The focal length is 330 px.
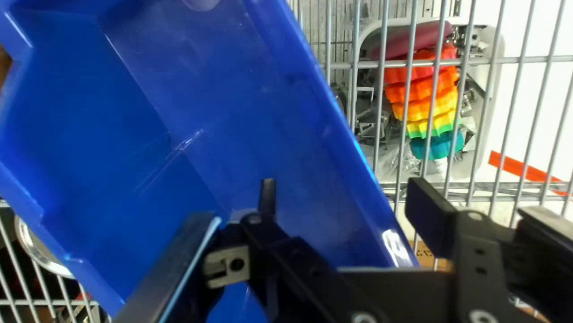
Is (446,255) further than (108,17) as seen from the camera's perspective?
No

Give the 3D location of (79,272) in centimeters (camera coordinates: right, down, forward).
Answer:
(-9.2, 4.8, 14.5)

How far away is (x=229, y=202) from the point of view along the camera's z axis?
0.275 m

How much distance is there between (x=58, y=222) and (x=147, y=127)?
0.344 ft

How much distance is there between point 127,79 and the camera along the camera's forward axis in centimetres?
23.4

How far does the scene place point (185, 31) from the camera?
0.231 meters

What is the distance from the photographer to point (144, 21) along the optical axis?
8.94 inches

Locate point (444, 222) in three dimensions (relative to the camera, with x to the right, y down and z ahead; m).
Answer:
(0.061, 0.023, 0.128)

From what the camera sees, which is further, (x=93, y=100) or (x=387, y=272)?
(x=93, y=100)

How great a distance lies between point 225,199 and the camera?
10.81 inches

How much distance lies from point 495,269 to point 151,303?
3.57 inches

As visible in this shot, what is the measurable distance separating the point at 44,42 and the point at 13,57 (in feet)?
0.055

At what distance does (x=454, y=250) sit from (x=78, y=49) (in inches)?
8.90

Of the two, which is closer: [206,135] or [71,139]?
[71,139]

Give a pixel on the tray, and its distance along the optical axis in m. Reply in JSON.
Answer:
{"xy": [268, 112], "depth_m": 0.248}

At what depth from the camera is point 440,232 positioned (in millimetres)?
132

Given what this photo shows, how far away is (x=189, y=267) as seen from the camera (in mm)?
96

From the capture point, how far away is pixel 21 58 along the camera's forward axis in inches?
6.59
